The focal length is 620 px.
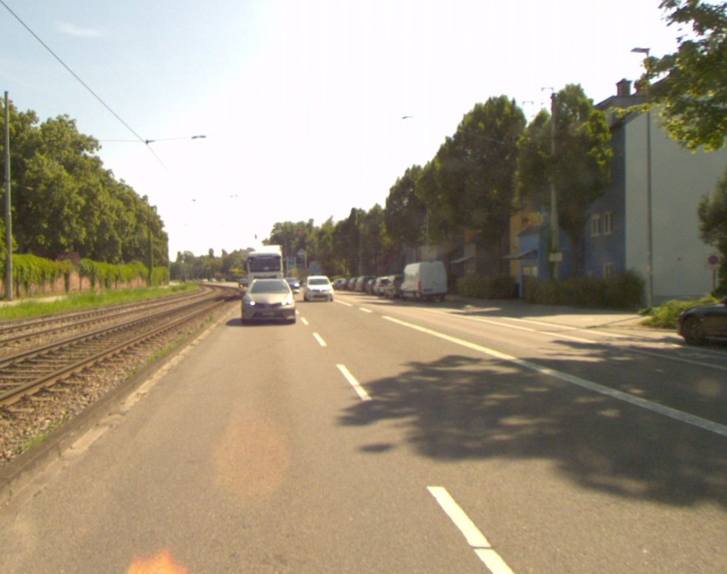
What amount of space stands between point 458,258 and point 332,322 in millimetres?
40368

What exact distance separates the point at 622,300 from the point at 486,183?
1180cm

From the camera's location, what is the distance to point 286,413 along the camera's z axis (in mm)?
7290

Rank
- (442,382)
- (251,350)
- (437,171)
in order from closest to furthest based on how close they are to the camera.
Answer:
(442,382) < (251,350) < (437,171)

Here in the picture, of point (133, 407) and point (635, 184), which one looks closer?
point (133, 407)

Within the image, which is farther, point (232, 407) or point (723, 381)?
point (723, 381)

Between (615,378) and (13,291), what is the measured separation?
104 feet

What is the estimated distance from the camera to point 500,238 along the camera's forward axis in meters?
44.0

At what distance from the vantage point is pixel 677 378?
10.4 m

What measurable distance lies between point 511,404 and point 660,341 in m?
10.5

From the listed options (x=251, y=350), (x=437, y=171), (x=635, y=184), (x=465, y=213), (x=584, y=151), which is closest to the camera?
(x=251, y=350)

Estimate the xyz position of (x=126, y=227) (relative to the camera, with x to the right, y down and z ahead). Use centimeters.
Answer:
(-2829, -697, 6918)

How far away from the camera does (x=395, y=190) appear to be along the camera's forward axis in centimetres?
6396

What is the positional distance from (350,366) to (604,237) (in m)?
28.0

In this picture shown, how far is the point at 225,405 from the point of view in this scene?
25.4ft

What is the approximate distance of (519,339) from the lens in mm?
16000

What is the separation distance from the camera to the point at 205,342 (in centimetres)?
1501

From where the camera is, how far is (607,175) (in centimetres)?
3541

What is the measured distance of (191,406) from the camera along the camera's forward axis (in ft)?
25.1

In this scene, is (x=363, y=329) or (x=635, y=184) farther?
(x=635, y=184)

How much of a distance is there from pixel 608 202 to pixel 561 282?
588 cm

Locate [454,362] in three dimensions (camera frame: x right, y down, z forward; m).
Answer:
(1.51, 1.38, 11.58)

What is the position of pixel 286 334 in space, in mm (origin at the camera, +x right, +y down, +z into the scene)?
(-2268, 1311, 16993)
